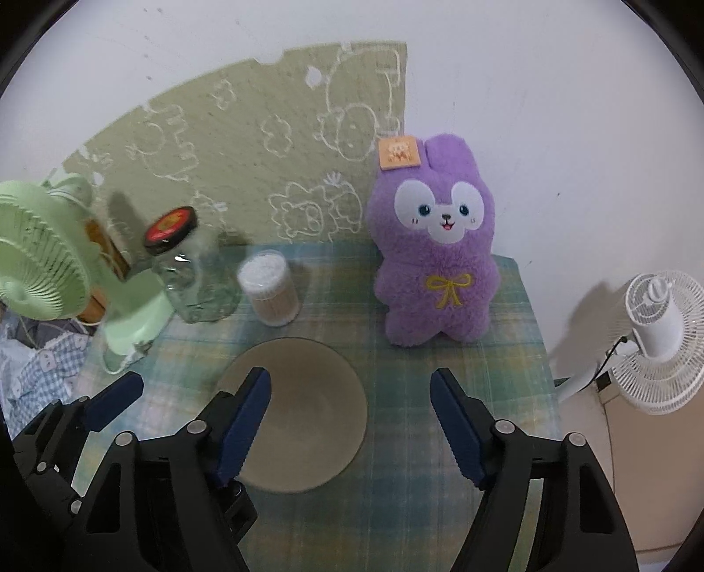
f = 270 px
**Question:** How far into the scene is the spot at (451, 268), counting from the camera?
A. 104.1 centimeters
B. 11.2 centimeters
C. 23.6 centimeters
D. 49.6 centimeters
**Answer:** C

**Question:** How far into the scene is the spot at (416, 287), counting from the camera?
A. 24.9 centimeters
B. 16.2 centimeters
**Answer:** A

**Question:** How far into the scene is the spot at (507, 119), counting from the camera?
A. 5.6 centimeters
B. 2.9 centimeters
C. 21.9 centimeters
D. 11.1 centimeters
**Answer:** C

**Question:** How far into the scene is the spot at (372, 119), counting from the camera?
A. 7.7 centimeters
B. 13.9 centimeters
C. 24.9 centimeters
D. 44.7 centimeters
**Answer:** C

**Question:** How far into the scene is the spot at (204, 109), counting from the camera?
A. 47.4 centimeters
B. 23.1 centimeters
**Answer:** B

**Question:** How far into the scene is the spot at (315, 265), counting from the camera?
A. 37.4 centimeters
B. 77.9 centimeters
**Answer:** A

